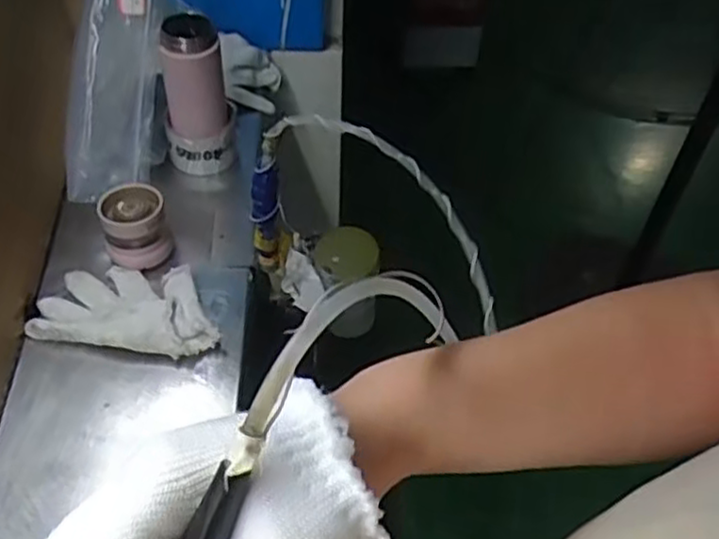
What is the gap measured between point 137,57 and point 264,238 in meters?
0.236

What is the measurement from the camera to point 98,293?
0.739 metres

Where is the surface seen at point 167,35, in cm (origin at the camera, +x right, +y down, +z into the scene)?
(-20.2, -24.6, 75.4)

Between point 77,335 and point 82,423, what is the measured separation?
0.285 ft

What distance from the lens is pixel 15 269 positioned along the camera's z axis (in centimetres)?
72.9

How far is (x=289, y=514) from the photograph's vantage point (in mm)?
222

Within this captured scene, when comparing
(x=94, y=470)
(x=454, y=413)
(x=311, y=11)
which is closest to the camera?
(x=454, y=413)

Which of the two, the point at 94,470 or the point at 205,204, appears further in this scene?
the point at 205,204

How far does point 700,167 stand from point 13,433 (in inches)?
53.75

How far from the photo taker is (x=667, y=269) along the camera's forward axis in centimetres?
184.6

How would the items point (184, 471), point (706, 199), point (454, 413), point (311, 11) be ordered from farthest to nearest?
point (706, 199) > point (311, 11) > point (454, 413) > point (184, 471)

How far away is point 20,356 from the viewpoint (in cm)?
69.8

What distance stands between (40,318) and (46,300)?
31 millimetres

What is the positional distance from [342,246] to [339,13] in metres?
0.415

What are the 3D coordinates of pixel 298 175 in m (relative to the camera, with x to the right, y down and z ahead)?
(-0.103, -0.158, 1.210)

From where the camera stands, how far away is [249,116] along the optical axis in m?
0.975

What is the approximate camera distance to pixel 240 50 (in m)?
0.991

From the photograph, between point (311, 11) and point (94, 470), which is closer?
point (94, 470)

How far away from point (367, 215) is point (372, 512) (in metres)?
0.904

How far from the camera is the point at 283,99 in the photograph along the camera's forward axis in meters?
1.107

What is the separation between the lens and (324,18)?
1.037m

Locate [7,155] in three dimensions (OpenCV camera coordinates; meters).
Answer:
(-0.358, -0.116, 0.731)

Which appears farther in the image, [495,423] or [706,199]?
[706,199]
